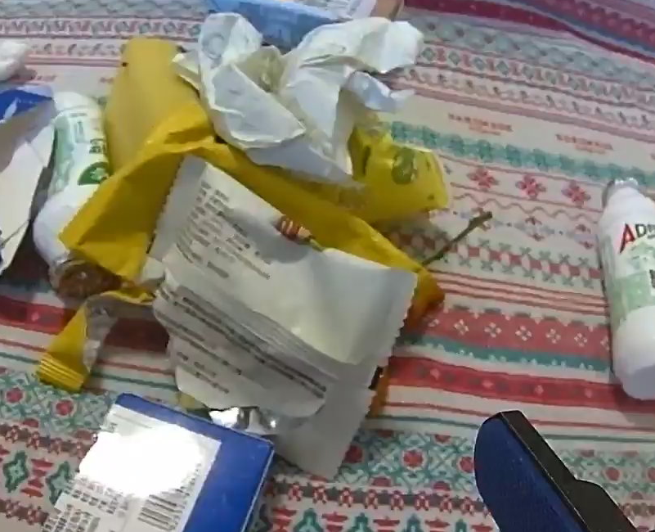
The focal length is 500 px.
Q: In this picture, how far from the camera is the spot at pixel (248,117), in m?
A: 0.195 metres or so.
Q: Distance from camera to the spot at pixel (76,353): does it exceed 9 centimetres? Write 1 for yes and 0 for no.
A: 1
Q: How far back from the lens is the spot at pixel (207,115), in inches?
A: It's 8.2 inches away.
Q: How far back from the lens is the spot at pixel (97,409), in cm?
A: Estimated at 19.5 centimetres.
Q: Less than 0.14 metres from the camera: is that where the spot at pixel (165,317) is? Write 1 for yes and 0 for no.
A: 0
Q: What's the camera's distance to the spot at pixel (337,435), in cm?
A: Close to 19.0 centimetres.
